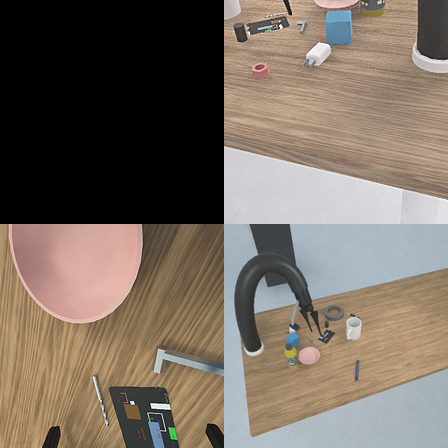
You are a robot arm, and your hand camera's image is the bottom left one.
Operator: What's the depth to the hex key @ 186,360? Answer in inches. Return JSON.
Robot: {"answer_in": 5.2}
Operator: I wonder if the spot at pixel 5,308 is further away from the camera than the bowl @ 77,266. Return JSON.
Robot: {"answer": true}
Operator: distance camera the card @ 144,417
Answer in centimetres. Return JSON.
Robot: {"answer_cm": 17.5}
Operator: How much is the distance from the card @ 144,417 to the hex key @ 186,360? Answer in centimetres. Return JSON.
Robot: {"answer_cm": 7.3}
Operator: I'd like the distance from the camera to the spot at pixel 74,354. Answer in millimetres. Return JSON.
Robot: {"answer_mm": 187}
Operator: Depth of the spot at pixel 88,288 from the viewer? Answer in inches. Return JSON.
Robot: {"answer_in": 5.9}
